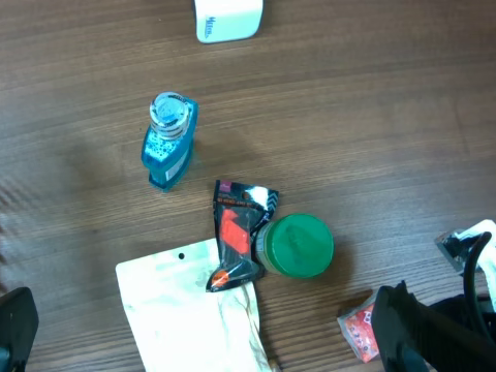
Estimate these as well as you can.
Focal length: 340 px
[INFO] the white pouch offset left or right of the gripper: left by 1.1 centimeters
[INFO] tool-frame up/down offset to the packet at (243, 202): down by 12.7 centimeters
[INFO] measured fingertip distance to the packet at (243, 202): 32.2 centimeters
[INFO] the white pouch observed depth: 37.0 centimeters
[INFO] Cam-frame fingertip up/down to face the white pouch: down
